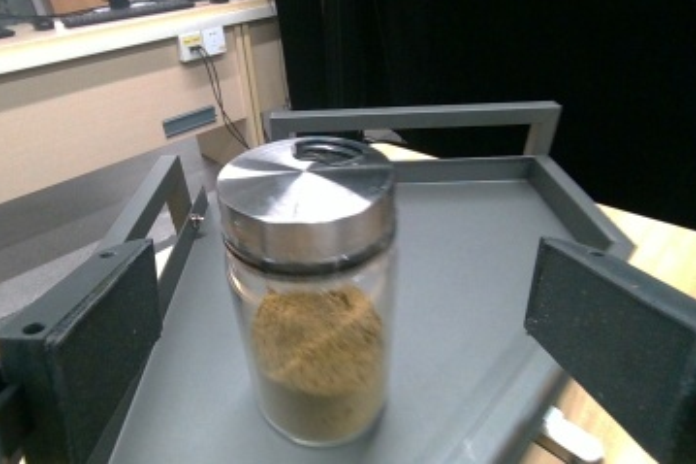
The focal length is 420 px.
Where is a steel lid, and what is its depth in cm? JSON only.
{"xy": [303, 187], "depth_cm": 12.9}
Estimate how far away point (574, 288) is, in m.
0.083
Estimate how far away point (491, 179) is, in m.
0.328
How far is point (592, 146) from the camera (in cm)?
106.2
